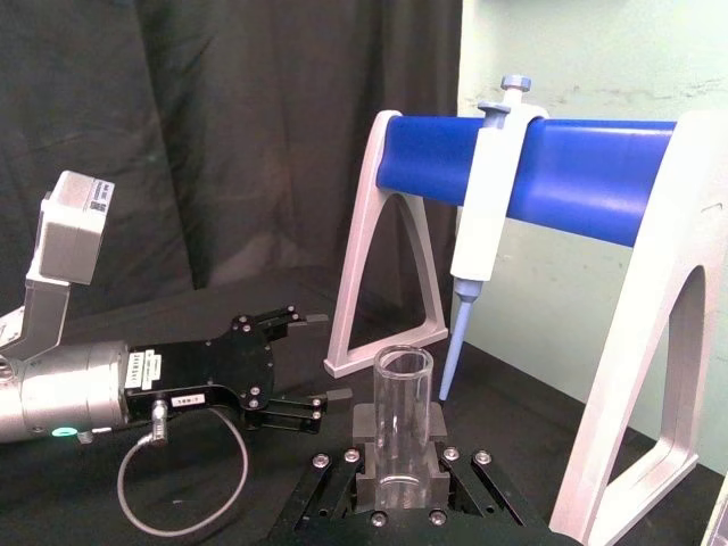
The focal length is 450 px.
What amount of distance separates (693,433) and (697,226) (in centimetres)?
19.5

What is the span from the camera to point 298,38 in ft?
2.21

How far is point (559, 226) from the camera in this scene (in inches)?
11.13

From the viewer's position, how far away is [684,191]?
0.721 ft

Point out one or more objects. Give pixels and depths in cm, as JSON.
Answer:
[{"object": "tube", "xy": [403, 420], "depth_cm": 13.4}]

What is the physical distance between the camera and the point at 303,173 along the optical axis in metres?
0.76

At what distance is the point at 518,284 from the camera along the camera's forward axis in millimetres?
840

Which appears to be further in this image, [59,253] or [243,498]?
[243,498]

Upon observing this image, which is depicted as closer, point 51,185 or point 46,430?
point 46,430

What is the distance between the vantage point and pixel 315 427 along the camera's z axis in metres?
0.31

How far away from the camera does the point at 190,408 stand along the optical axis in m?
0.30

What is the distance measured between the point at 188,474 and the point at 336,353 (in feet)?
0.61

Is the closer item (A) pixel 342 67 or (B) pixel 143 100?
(B) pixel 143 100

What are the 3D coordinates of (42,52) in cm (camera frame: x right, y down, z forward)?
(-37.7, -26.1, 52.3)

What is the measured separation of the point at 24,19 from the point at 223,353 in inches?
19.04

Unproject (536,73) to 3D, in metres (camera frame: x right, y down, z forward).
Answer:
(0.270, -0.312, 0.692)

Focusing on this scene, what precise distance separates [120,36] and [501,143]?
523mm

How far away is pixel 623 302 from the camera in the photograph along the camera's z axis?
0.24 metres
